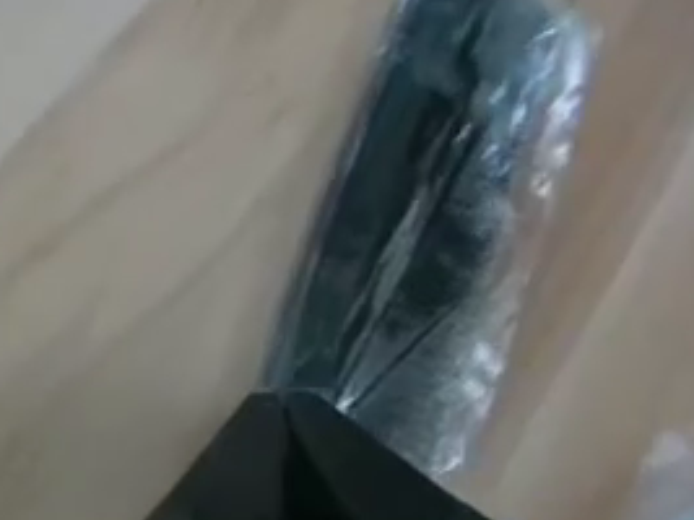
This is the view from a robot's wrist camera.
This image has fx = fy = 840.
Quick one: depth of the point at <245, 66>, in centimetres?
13.0 centimeters

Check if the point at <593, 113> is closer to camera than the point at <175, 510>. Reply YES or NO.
NO

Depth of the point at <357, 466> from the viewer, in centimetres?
8.2 centimeters

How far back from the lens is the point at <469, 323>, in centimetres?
13.6 centimeters

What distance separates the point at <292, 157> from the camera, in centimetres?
13.0 centimeters

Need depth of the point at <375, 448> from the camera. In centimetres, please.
8.7 centimeters

